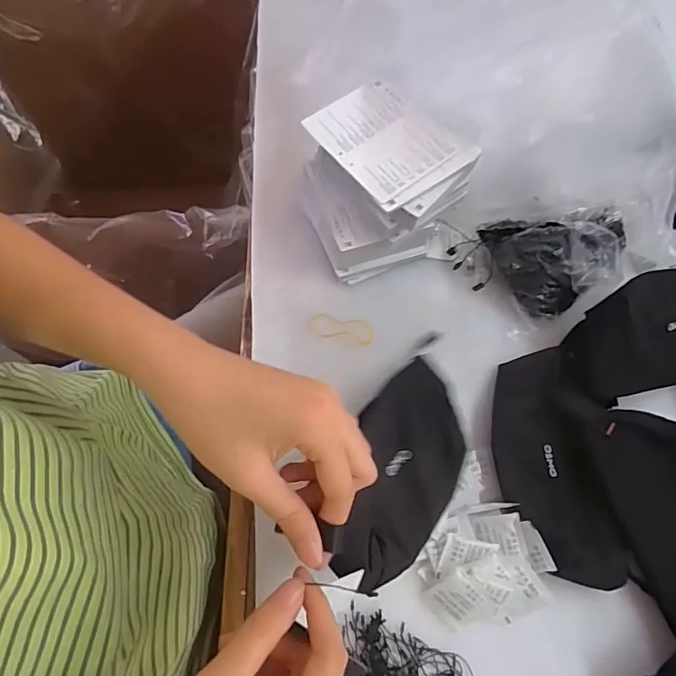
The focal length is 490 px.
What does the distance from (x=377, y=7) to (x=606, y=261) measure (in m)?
0.301

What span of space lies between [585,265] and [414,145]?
18.4 cm

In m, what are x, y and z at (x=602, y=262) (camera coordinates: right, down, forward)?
(0.233, -0.065, 0.445)

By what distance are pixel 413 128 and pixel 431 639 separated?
401mm

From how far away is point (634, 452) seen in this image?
40.7 centimetres

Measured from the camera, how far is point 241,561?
0.371m

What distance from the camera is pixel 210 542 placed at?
38.0 cm

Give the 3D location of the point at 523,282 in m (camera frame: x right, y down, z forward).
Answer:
(0.165, -0.049, 0.448)

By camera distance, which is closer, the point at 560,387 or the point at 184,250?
the point at 560,387

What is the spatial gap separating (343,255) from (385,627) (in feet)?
1.001

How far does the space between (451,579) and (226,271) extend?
0.511m

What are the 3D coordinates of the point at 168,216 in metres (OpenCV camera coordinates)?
(-0.232, -0.165, 0.675)

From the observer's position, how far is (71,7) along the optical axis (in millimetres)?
868

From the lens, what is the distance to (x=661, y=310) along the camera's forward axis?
1.430 feet

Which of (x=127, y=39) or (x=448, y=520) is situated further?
(x=127, y=39)

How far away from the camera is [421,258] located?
1.563 feet

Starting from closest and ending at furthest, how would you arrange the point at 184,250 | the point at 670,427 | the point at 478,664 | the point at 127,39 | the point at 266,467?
the point at 266,467, the point at 478,664, the point at 670,427, the point at 184,250, the point at 127,39

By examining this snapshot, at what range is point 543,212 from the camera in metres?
0.471

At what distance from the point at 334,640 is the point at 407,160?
0.336 meters

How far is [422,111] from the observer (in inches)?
16.73

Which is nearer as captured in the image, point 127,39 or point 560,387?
point 560,387

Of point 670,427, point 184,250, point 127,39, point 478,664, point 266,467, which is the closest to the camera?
point 266,467

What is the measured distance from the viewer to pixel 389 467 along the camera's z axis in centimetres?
34.9
